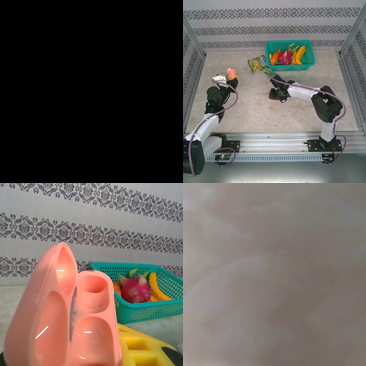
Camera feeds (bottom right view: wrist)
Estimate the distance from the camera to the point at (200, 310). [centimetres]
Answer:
12.0 cm from the camera.
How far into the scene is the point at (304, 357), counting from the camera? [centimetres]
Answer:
11.2 cm, roughly.
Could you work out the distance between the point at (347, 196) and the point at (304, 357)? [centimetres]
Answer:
My estimate is 4.9 cm.
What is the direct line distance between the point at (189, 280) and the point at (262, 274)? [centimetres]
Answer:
About 2.5 cm apart.
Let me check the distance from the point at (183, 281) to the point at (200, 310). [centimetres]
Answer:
Best guess: 1.1 cm.
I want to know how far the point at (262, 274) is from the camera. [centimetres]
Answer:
The camera is 11.4 cm from the point at (262, 274).
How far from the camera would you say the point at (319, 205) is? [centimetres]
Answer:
Looks like 10.9 cm.
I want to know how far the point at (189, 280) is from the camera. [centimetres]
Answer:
Depth: 12.0 cm.
